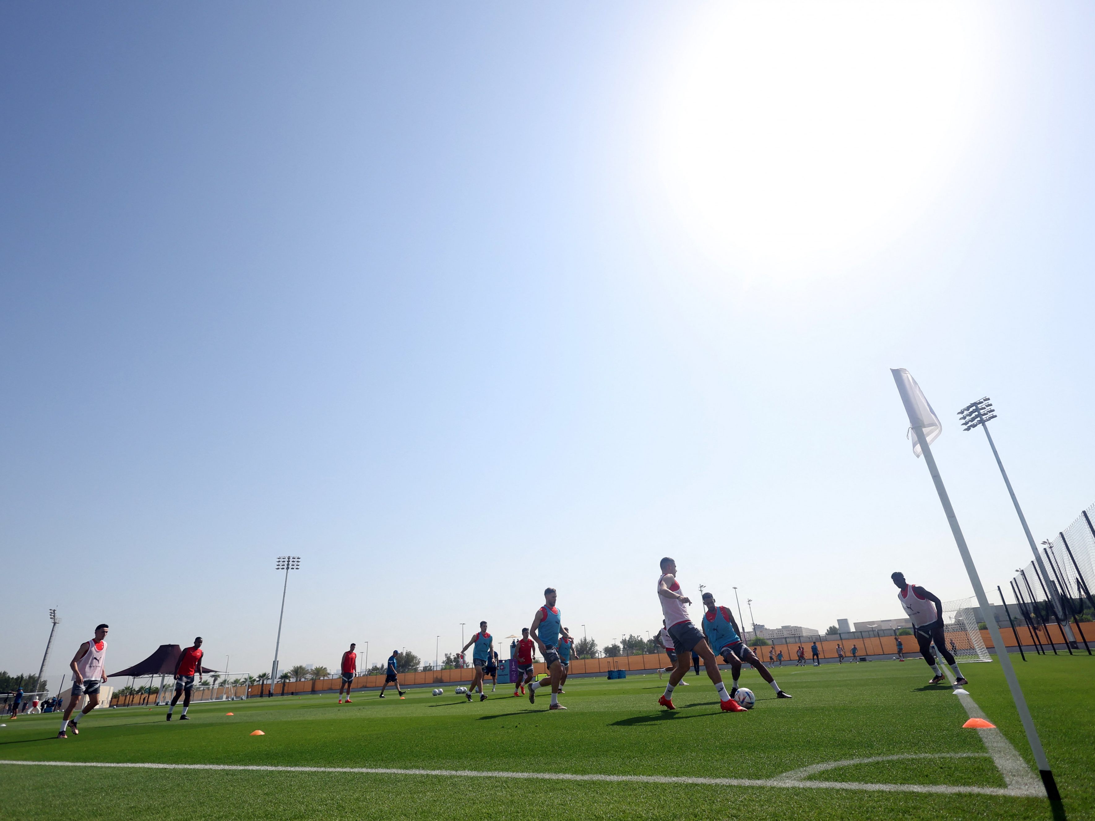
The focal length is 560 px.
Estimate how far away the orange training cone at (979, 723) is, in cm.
471.1
